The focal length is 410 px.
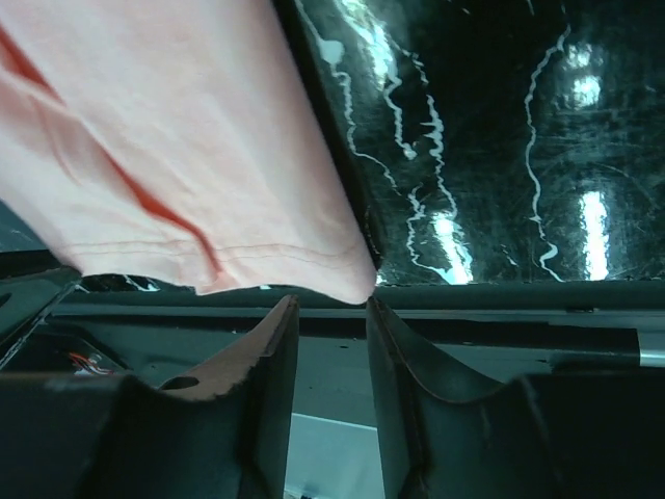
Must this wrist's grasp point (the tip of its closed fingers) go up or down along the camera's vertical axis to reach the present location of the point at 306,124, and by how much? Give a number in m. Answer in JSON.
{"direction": "up", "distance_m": 0.062}

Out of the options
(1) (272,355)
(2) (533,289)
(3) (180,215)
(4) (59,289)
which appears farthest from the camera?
(4) (59,289)

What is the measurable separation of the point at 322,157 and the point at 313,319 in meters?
0.125

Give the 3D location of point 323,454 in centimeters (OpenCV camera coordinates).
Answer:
(-1.4, 21.1, 42.6)

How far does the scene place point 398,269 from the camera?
0.175m

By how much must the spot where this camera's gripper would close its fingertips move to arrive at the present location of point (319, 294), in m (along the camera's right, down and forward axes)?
(-0.007, 0.003, 0.070)

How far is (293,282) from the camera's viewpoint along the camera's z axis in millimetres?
192

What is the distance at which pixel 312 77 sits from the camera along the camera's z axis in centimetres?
12.4

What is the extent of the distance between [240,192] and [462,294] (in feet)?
0.346

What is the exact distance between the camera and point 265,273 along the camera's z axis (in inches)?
7.75

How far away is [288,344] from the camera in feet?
0.370

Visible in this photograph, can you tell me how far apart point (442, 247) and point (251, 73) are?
3.62 inches

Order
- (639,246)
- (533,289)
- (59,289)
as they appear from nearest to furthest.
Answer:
1. (639,246)
2. (533,289)
3. (59,289)

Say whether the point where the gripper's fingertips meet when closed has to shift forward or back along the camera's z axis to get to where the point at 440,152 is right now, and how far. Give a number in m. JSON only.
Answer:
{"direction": "back", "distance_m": 0.022}

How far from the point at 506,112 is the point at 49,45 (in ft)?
0.519

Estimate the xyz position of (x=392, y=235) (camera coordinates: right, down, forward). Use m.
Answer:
(0.022, -0.007, 0.161)

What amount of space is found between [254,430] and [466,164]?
99mm

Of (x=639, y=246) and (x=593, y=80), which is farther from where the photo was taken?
(x=639, y=246)

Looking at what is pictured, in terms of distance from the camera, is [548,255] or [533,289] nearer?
[548,255]

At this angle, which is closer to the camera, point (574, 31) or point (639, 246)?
point (574, 31)

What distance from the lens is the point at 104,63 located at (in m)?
0.143

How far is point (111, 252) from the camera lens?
239mm

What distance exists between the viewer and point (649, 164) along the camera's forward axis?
0.356 feet

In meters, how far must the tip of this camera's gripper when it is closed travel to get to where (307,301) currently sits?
0.083

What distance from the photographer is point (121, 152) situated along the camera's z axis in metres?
0.172

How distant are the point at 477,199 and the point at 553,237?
0.095 feet

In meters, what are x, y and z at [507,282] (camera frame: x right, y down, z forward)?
(0.067, 0.011, 0.159)
